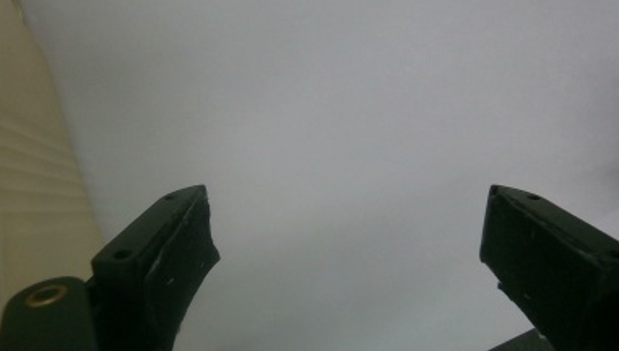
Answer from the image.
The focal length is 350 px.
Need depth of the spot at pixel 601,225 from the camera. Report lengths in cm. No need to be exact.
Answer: The spot at pixel 601,225 lies at roughly 34cm from the camera.
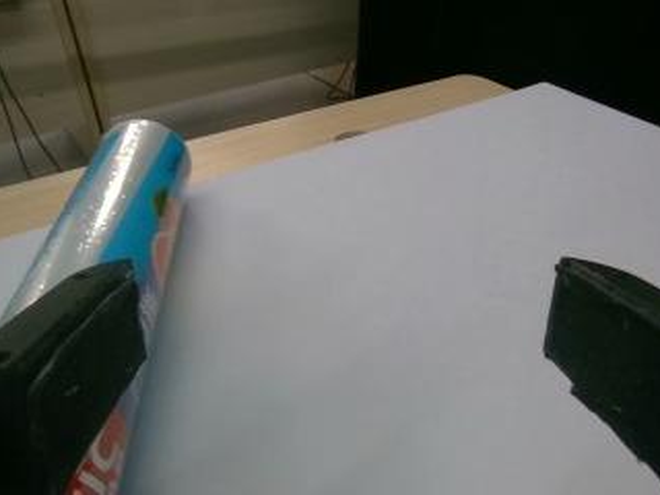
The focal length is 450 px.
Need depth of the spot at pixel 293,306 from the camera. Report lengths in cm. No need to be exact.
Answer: The spot at pixel 293,306 lies at roughly 24cm from the camera.
